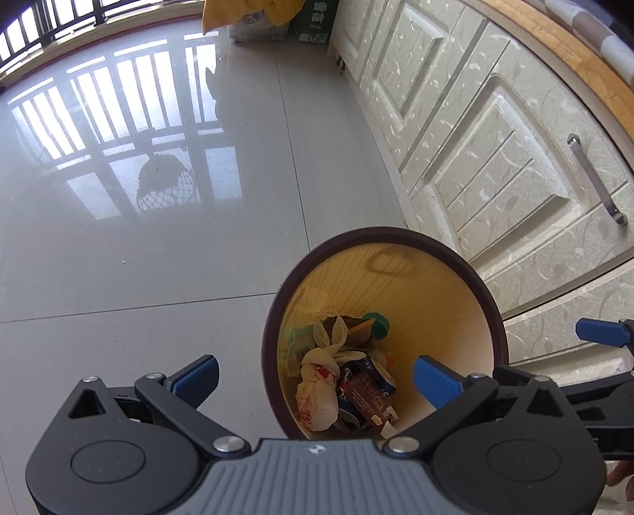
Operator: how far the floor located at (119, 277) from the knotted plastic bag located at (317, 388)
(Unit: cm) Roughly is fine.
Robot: Roughly 42 cm in a straight line.
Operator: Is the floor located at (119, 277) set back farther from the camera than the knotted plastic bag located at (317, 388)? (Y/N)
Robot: Y
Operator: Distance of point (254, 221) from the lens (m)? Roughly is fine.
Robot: That's 0.56 m.
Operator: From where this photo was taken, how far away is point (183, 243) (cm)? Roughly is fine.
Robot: Approximately 52 cm.
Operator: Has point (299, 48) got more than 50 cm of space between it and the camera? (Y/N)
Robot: Y
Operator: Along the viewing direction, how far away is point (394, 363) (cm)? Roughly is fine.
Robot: Somewhere near 45 cm.
